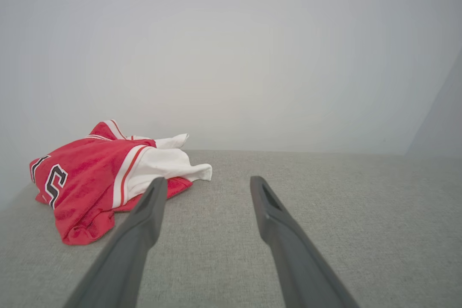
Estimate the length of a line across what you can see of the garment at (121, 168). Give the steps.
Physical size ≈ 24.3 cm
Edges: (50, 206), (187, 134)
Apparent size = sqrt((187 - 50)^2 + (206 - 134)^2) = 155 px
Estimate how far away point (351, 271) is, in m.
0.202
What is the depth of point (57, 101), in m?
0.542
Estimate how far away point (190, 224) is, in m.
0.252
